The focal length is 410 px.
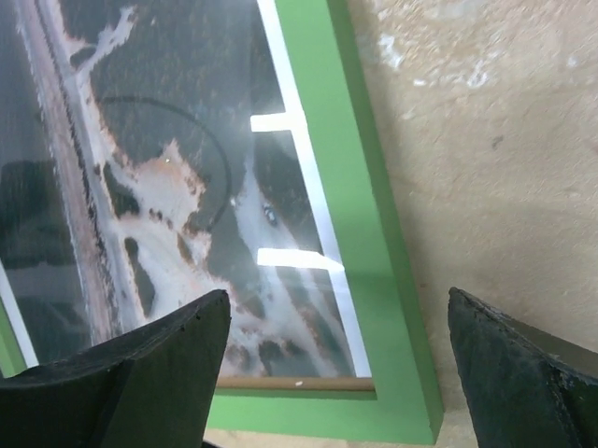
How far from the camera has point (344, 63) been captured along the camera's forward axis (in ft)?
0.494

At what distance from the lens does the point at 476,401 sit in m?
0.111

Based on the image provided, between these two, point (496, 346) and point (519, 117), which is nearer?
point (496, 346)

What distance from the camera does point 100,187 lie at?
0.250 metres

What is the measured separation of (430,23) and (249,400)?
193 mm

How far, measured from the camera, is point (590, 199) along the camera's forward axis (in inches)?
5.01

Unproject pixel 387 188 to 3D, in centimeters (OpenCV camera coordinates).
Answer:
(3.6, -1.4, 16.0)

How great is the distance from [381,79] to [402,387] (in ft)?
0.406

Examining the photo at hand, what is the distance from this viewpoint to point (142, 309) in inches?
10.03

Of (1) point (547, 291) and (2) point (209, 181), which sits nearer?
(1) point (547, 291)

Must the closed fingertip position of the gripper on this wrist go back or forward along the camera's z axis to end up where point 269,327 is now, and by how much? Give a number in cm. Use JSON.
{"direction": "forward", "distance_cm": 5.7}

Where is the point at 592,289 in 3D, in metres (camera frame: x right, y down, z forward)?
(0.104, 0.023, 0.132)

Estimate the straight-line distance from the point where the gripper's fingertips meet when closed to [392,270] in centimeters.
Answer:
2.6

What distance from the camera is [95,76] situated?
0.232 metres

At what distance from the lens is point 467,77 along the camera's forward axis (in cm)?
13.9

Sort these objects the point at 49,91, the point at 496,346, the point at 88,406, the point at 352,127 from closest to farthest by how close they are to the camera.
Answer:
the point at 88,406 < the point at 496,346 < the point at 352,127 < the point at 49,91

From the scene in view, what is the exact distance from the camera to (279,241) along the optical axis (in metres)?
0.194

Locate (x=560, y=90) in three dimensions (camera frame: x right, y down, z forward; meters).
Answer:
(0.086, -0.045, 0.126)

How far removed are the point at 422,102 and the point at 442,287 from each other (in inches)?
2.92

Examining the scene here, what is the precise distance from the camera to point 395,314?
0.513 ft

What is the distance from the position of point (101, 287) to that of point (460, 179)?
230 millimetres

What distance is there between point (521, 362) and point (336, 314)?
106 millimetres

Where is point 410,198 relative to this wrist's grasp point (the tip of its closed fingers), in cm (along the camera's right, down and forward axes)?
(3.1, -3.9, 1.2)

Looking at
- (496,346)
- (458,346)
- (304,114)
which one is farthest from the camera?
(304,114)

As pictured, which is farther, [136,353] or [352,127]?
[352,127]

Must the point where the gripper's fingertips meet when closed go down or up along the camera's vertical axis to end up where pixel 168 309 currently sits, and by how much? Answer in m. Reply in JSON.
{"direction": "down", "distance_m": 0.021}

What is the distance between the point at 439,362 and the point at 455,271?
43 millimetres
